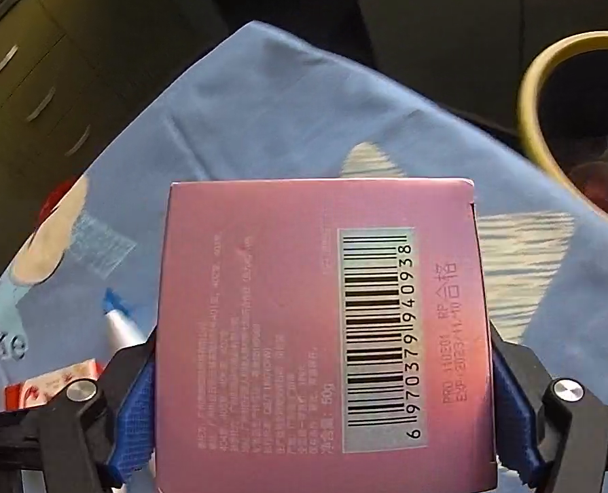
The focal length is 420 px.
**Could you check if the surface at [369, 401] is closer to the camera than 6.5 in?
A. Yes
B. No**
A.

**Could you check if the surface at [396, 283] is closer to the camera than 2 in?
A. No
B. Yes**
A.

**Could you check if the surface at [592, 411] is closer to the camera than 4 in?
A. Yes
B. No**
A.

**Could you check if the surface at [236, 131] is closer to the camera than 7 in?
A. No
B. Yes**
A.

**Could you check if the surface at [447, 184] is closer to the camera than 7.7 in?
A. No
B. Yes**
B.

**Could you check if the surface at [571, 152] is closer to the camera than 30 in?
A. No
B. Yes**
B.

